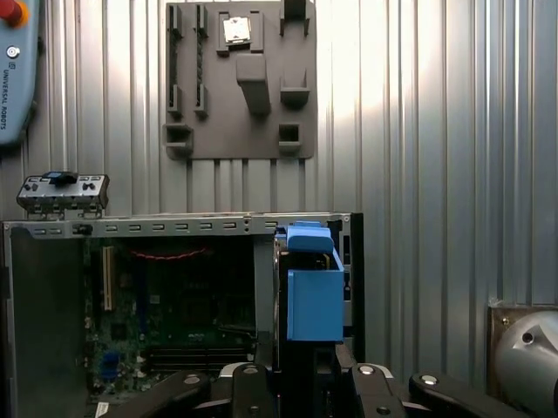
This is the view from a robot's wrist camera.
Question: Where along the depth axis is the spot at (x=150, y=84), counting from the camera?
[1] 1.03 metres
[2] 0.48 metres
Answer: [2]

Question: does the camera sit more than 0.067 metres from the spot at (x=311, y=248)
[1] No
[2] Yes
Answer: [2]

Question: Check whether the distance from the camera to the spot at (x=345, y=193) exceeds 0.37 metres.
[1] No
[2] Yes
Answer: [2]

